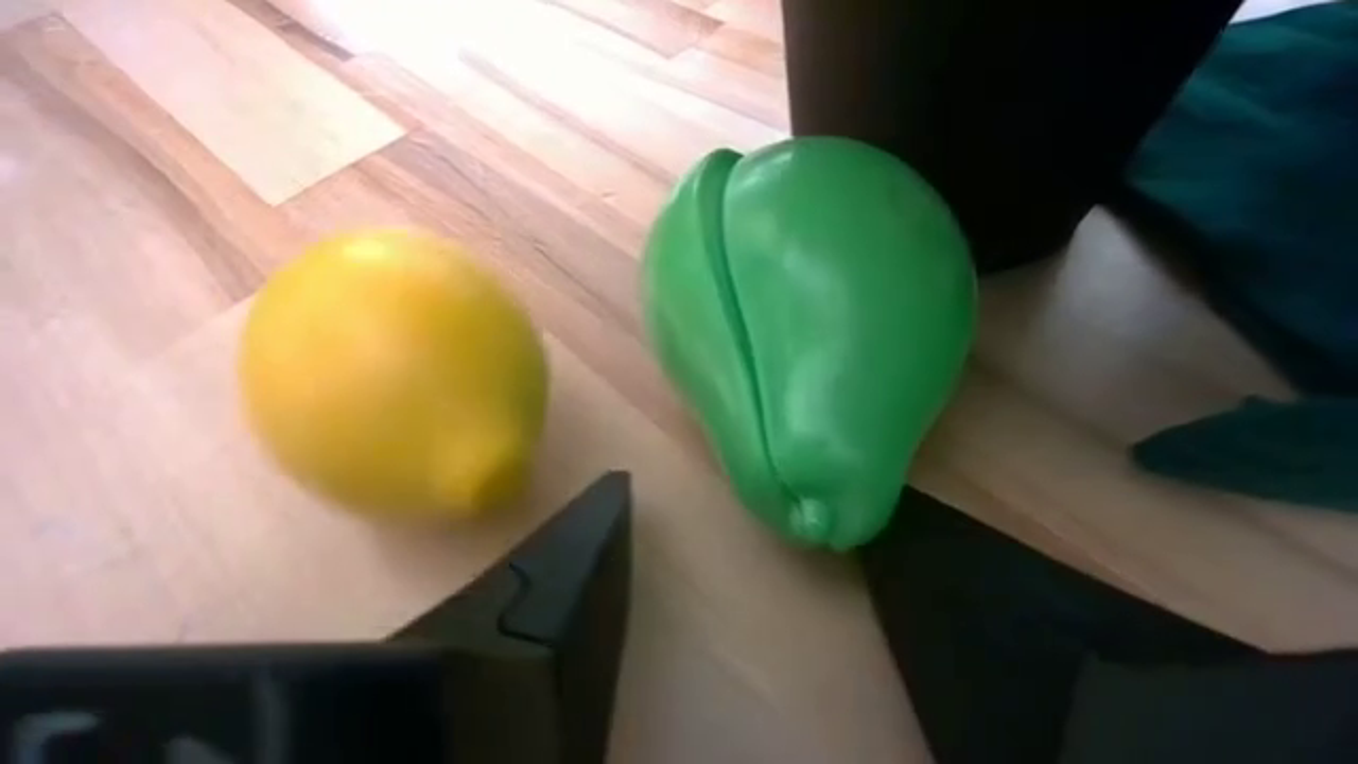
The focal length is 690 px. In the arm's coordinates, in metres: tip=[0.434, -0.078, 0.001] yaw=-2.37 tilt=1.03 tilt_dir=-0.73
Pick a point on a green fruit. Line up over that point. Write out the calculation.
Green fruit: at (809, 336)
Going straight down, the gripper lands at: (739, 505)
Error right in the image ≈ 0.010 m
Error up in the image ≈ 0.004 m
Image right, in the arm's axes = (cos(yaw), sin(yaw)) = (cos(-2.37), sin(-2.37)) = (-0.717, -0.697)
Image up, in the arm's axes = (-sin(yaw), cos(yaw)) = (0.697, -0.717)
Move = error right × image right + error up × image up = 0.010 × (-0.717, -0.697) + 0.004 × (0.697, -0.717) = (-0.004, -0.010) m
Target = tip + move = (0.434, -0.078) + (-0.004, -0.010) = (0.430, -0.088) m
Distance to move = √((-0.004)² + (-0.010)²) = 0.011 m
Lined up before moving (within 0.02 m)? 0.011 < 0.02, so yes
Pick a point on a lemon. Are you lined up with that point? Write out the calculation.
Lemon: at (393, 376)
Going straight down, the gripper lands at: (739, 505)
Error right in the image ≈ -0.045 m
Error up in the image ≈ 0.005 m
Image right, in the arm's axes = (cos(yaw), sin(yaw)) = (cos(-2.37), sin(-2.37)) = (-0.717, -0.697)
Image up, in the arm's axes = (-sin(yaw), cos(yaw)) = (0.697, -0.717)
Move = error right × image right + error up × image up = -0.045 × (-0.717, -0.697) + 0.005 × (0.697, -0.717) = (0.036, 0.028) m
Target = tip + move = (0.434, -0.078) + (0.036, 0.028) = (0.470, -0.050) m
Distance to move = √(0.036² + 0.028²) = 0.046 m
Lined up (within 0.02 m)? 0.046 ≥ 0.02, so no
